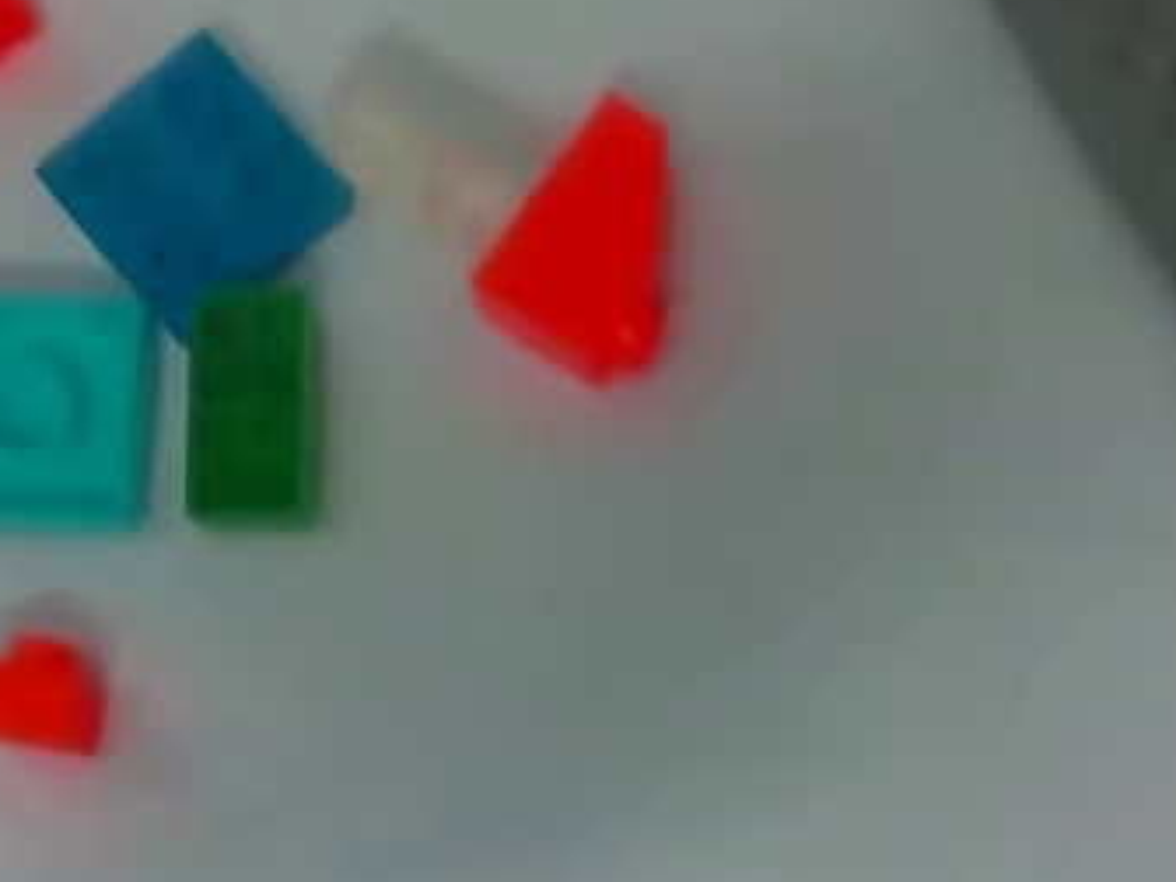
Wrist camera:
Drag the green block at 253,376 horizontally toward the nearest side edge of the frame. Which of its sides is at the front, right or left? left
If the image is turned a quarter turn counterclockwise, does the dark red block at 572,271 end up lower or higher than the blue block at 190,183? higher
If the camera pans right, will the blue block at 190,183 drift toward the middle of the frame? no
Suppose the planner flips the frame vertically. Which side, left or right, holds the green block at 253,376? left
